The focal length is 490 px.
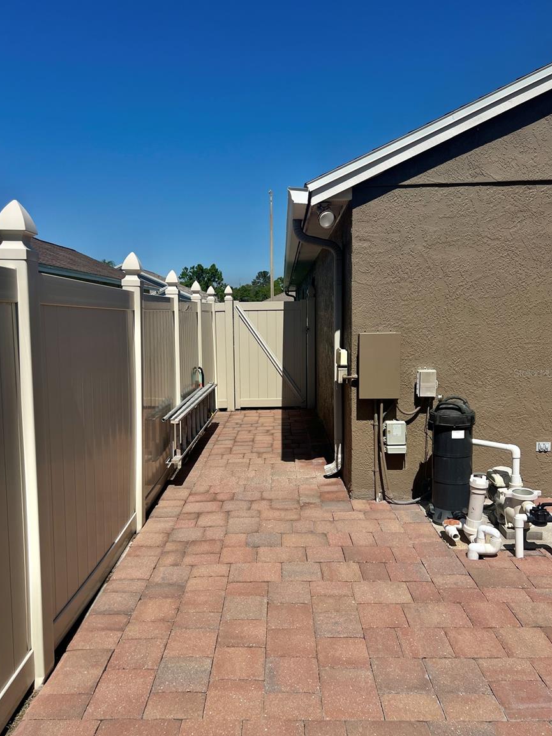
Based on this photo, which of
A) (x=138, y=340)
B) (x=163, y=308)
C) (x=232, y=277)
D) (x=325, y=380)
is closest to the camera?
(x=138, y=340)

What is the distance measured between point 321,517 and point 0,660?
2.92m

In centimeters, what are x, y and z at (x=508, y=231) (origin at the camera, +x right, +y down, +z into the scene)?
(216, -127, 461)

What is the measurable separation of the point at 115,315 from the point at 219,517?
2.05 meters

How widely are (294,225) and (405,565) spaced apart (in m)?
3.80

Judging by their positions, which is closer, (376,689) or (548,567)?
(376,689)

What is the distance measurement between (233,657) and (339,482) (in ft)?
9.96

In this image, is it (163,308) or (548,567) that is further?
(163,308)

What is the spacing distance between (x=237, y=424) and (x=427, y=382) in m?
4.70

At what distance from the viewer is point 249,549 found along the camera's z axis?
3829mm

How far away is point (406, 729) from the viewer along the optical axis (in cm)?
208

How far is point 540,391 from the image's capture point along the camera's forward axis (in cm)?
475

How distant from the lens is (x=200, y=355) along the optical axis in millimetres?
7992

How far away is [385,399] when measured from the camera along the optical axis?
4.73 meters

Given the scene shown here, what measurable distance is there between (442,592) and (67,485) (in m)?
2.43

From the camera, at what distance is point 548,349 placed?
15.4 feet

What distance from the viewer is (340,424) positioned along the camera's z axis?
560cm

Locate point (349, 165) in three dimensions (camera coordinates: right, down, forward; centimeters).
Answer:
(66, -182, 444)

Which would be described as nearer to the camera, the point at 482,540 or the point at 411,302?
the point at 482,540

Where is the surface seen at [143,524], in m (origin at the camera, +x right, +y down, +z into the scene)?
(-1.18, 1.38, 4.33)

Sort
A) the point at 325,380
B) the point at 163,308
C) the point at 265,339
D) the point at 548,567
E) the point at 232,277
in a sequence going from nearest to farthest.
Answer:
the point at 548,567 → the point at 163,308 → the point at 325,380 → the point at 265,339 → the point at 232,277

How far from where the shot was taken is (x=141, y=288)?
438cm

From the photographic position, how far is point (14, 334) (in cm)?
217
